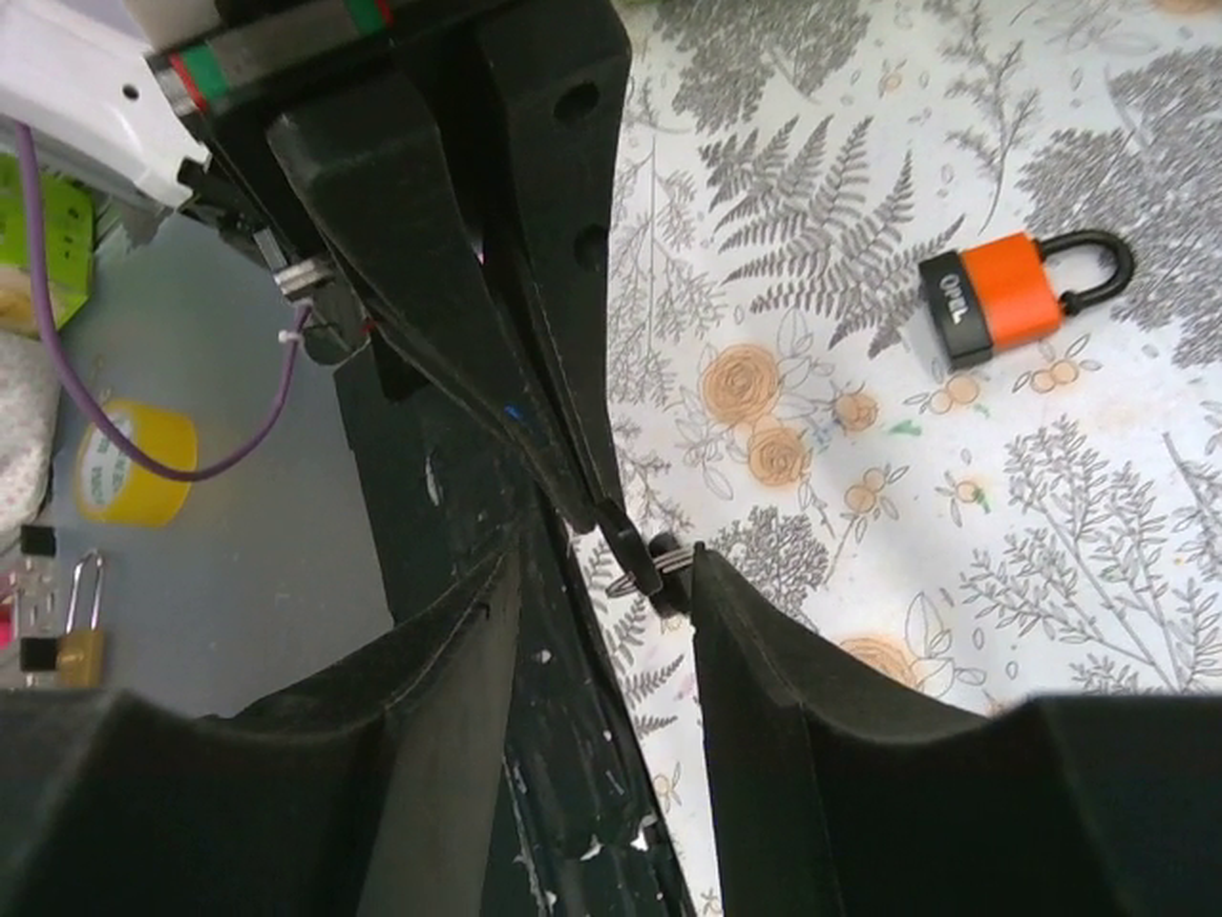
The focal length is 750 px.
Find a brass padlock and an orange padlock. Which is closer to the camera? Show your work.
Brass padlock: at (83, 648), depth ≈ 59.7 cm
Orange padlock: at (990, 297), depth ≈ 28.8 cm
Comparison: 28.8 < 59.7
Closer: orange padlock
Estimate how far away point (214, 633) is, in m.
0.53
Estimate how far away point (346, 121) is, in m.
0.10
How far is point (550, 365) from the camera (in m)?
0.16
